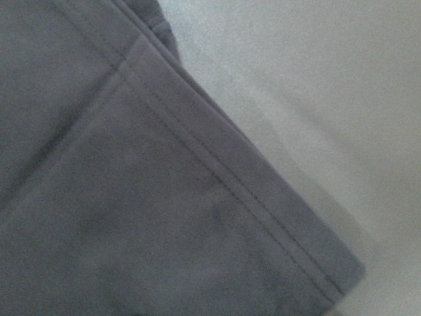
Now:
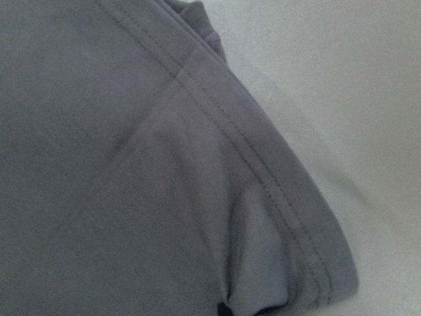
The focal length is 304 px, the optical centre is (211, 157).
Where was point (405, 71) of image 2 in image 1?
[400, 70]
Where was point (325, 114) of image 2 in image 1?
[311, 115]
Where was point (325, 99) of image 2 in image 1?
[311, 98]
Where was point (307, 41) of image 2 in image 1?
[293, 35]
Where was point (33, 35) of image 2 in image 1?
out of view
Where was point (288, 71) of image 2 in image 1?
[271, 67]
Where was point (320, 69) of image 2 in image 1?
[307, 66]
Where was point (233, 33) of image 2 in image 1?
[212, 25]
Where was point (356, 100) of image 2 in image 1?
[346, 101]
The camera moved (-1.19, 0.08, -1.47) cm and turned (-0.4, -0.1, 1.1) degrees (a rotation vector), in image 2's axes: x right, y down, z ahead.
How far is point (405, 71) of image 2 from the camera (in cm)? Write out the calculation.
Match in image 1: (400, 70)
Lens distortion: small
Without the rotation = (400, 70) rotated by (0.4, 0.1, -1.1) degrees = (399, 64)
Shift in y = 64 - 71 = -7 px, too small to triangulate
Depth ≈ 15.2 cm
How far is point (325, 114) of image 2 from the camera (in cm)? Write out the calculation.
Match in image 1: (311, 115)
Lens distortion: small
Without the rotation = (311, 115) rotated by (0.4, 0.1, -1.1) degrees = (311, 111)
Shift in x = 311 - 325 = -14 px
Pixels from centre = 311 - 211 = 100 px
Depth = (focal length × move right - pixels from centre × move ahead) / shift = (304 × (-1.19) - 100 × (-1.47)) / (-14) = (-361.76 - (-147)) / (-14) = -214.76 / (-14) = 15.3 cm
